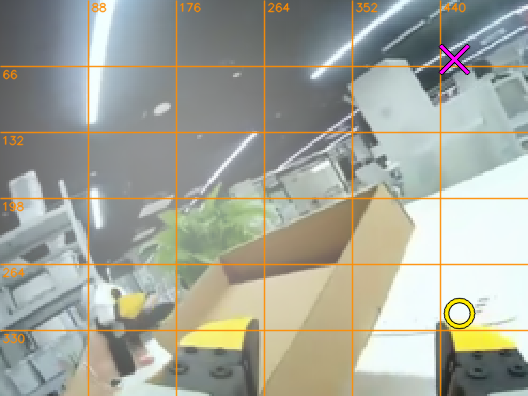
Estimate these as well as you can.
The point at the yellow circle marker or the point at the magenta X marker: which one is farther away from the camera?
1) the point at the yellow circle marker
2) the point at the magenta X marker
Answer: 2
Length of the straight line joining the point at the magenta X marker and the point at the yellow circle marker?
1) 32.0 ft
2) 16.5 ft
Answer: 2
